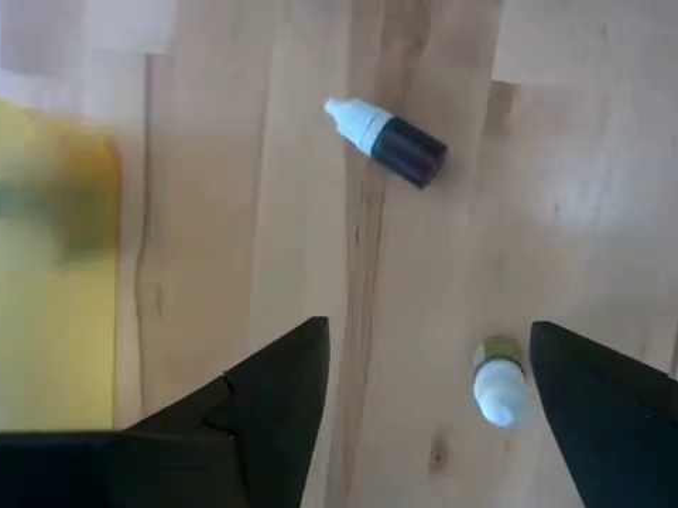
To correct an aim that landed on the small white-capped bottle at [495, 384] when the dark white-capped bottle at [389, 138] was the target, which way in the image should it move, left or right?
left

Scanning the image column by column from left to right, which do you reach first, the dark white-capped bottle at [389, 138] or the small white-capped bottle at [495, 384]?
the dark white-capped bottle

